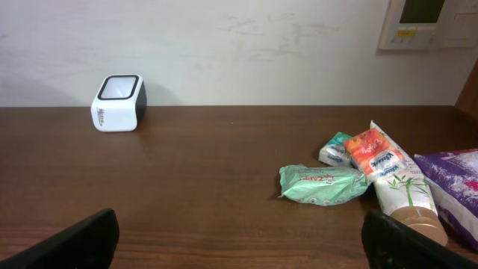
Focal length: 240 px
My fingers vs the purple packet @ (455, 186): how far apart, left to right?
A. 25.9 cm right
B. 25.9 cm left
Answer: A. 25.9 cm right
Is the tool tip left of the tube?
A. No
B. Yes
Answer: B. Yes
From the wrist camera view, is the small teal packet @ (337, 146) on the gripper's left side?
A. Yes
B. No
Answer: B. No
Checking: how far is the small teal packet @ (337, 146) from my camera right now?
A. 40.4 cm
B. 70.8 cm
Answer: A. 40.4 cm
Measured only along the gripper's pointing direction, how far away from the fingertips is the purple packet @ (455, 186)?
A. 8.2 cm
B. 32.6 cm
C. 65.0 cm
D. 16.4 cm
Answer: D. 16.4 cm
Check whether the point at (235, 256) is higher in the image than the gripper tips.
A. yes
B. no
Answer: B. no
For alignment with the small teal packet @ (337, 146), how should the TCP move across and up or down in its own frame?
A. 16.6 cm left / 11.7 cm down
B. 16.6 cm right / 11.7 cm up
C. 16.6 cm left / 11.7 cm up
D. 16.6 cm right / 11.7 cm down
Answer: D. 16.6 cm right / 11.7 cm down
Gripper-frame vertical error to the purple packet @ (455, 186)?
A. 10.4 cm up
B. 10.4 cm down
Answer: B. 10.4 cm down
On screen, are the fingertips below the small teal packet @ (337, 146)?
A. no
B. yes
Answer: B. yes
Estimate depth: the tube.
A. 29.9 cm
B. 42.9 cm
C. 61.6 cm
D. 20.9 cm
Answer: A. 29.9 cm
